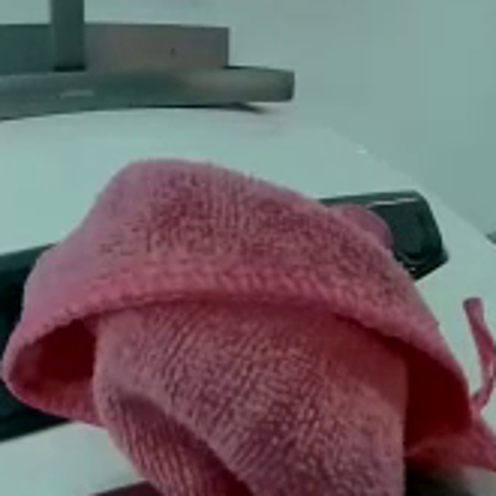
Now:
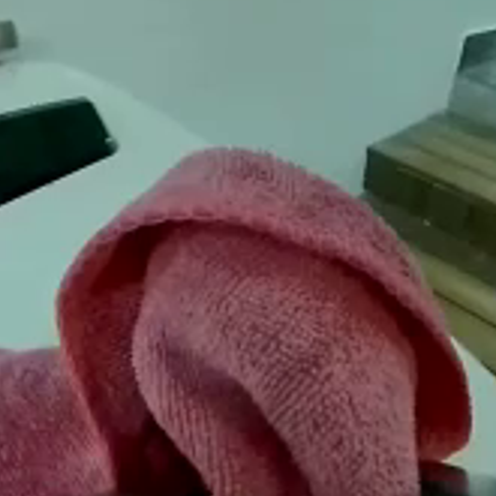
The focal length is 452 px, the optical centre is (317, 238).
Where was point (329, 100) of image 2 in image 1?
[467, 188]
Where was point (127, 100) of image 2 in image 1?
[426, 195]
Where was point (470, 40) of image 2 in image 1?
out of view
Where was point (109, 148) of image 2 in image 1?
[445, 253]
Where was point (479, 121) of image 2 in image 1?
out of view
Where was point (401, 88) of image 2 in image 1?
out of view
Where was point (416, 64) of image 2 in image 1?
out of view
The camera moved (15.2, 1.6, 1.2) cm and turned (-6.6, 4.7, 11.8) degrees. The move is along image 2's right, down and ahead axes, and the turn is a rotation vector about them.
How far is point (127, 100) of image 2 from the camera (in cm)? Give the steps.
Same point in image 1: (426, 195)
Lens distortion: too large to triangulate
Estimated depth ≈ 26.2 cm
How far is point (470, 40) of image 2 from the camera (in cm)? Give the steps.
Same point in image 1: out of view, so can't triangulate
Estimated depth ≈ 109.0 cm
